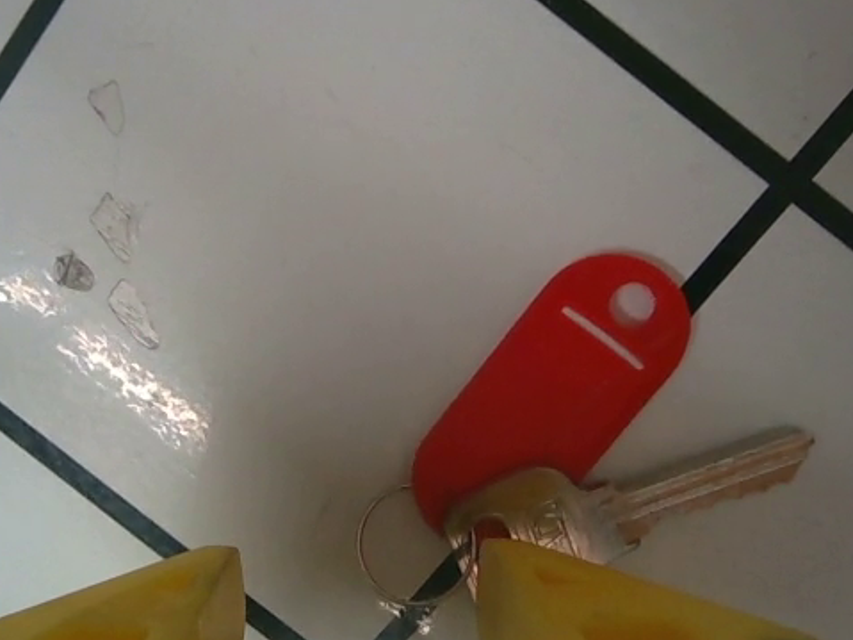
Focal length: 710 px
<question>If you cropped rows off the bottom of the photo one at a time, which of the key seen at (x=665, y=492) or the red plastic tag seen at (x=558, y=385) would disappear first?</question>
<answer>the key</answer>
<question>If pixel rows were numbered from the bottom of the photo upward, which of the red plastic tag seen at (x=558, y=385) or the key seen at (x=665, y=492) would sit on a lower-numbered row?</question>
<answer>the key</answer>
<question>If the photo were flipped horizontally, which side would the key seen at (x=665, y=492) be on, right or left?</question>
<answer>left</answer>
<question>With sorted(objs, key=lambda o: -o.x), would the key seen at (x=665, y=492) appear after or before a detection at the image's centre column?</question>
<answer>before</answer>
